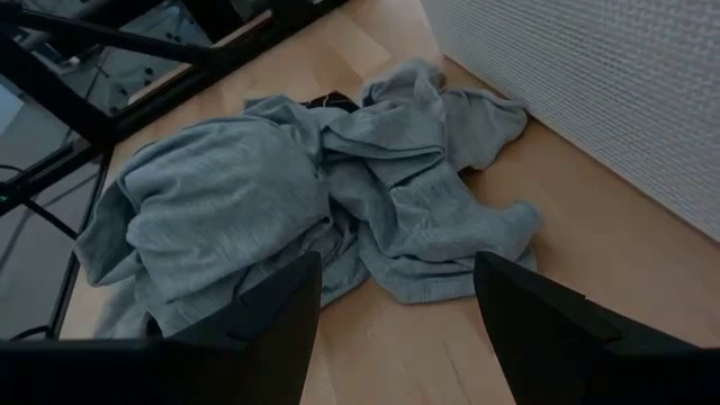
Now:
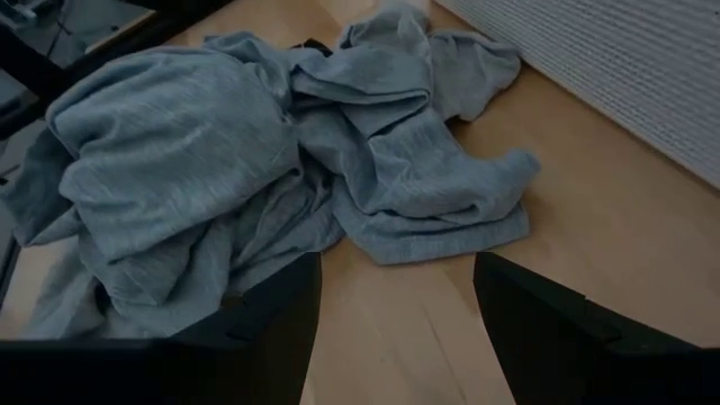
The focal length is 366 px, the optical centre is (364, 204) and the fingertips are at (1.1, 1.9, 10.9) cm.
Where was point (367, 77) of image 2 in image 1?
[388, 135]
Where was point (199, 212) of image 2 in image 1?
[244, 257]
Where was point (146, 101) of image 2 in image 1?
[203, 165]
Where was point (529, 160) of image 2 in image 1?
[533, 212]
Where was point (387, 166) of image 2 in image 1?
[408, 215]
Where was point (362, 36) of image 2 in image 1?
[383, 92]
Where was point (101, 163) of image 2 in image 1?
[163, 216]
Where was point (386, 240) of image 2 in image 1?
[408, 281]
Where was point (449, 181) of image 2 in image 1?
[463, 230]
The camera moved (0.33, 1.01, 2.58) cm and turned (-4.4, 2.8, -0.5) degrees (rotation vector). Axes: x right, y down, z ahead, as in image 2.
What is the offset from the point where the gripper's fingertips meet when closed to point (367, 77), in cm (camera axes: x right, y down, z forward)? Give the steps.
In image 1: (388, 135)
Lens distortion: small
With the camera's turn undone = (388, 135) rotated by (4.4, -2.8, 0.5) degrees = (371, 106)
Shift in y = 106 − 77 = 29 px
Pixels from centre = 106 − 204 = -98 px
Depth = (focal length × move down − pixels from centre × move ahead) ÷ shift = (366 × 1.01 − (-98) × 2.58) ÷ 29 = (369.66 − (-252.84)) ÷ 29 = 622.5 ÷ 29 = 21.5 cm
Right of the camera = (x − centre x) × depth ÷ focal length = (367 − 364) × 21.5 ÷ 366 = 0.2 cm
Down from the camera = (y − centre y) × depth ÷ focal length = (77 − 204) × 21.5 ÷ 366 = -7.5 cm
From the fingertips = (right, down, depth) − fingertips = (0.2, -7.5, 21.5) − (1.1, 1.9, 10.9) = (-0.9, -9.4, 10.6) cm
Between the fingers? no
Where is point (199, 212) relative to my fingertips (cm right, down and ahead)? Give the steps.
In image 1: (244, 257)
Lens distortion: small
With the camera's turn undone = (244, 257) rotated by (4.4, -2.8, 0.5) degrees = (225, 228)
Shift in x = 225 − 199 = 26 px
Pixels from centre = 225 − 364 = -139 px
Depth = (focal length × move right − pixels from centre × move ahead) ÷ shift = (366 × 0.33 − (-139) × 2.58) ÷ 26 = (120.78 − (-358.62)) ÷ 26 = 479.4 ÷ 26 = 18.4 cm
Right of the camera = (x − centre x) × depth ÷ focal length = (199 − 364) × 18.4 ÷ 366 = -8.3 cm
Down from the camera = (y − centre y) × depth ÷ focal length = (212 − 204) × 18.4 ÷ 366 = 0.4 cm
From the fingertips = (right, down, depth) − fingertips = (-8.3, 0.4, 18.4) − (1.1, 1.9, 10.9) = (-9.4, -1.5, 7.5) cm
Between the fingers? no
